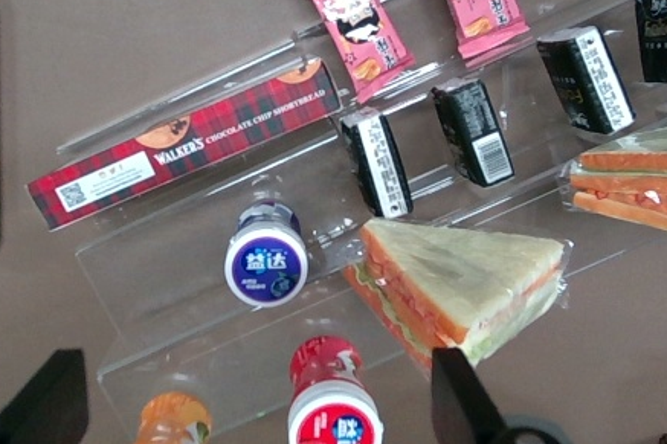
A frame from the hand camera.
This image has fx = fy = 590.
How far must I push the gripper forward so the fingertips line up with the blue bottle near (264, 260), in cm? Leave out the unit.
22.4

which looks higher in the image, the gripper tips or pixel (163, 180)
pixel (163, 180)

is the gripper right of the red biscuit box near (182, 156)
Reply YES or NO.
YES

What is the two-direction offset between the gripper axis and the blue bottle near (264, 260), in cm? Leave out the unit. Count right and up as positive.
[-1.5, -4.6]

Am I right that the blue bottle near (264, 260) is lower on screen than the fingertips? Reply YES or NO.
NO

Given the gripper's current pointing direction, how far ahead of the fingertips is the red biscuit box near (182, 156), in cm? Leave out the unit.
28.1

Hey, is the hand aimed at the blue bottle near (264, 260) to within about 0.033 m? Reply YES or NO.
NO

